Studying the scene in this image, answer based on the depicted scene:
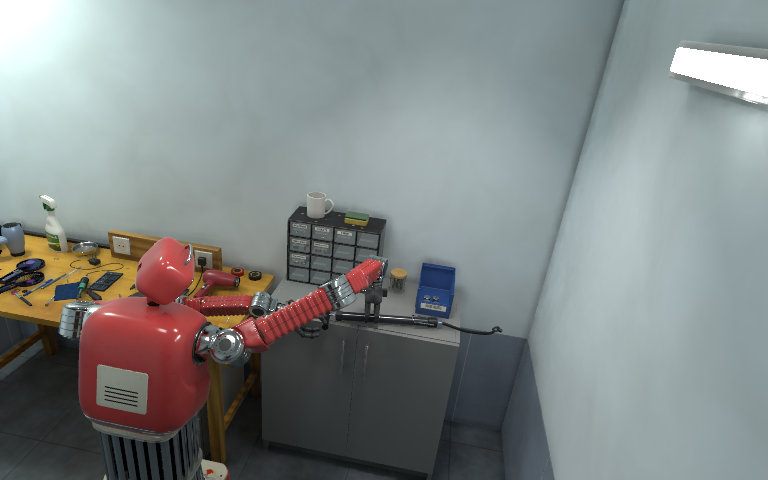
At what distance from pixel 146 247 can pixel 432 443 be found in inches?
62.50

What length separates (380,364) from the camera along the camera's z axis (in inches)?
76.91

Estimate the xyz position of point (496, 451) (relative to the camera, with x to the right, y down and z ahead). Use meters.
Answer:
(0.564, 1.060, 2.422)

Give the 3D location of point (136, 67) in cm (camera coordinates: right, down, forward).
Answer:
(-104.4, -72.7, 203.7)

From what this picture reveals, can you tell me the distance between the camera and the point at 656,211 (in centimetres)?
117.1

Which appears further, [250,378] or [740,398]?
[250,378]

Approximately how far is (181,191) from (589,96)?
5.895 ft

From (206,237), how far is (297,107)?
80.5cm

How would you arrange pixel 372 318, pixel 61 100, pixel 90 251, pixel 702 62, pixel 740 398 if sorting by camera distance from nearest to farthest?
pixel 740 398 → pixel 702 62 → pixel 372 318 → pixel 61 100 → pixel 90 251

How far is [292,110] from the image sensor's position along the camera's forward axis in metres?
2.010

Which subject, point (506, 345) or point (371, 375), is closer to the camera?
point (371, 375)

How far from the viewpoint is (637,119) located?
1.383 metres

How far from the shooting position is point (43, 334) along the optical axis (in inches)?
103.45

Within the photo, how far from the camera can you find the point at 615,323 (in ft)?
4.288

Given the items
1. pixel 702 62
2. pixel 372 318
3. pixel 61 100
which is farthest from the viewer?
pixel 61 100

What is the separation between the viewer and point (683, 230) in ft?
3.381

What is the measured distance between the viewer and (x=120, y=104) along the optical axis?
2.117m

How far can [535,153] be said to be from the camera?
1.930 meters

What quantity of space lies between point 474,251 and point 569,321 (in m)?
0.560

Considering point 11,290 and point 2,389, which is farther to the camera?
point 2,389

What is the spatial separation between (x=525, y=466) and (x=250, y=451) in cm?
124.5

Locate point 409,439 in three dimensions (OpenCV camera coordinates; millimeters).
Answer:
(111, 867, 2100)

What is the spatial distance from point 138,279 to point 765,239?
139.0 centimetres
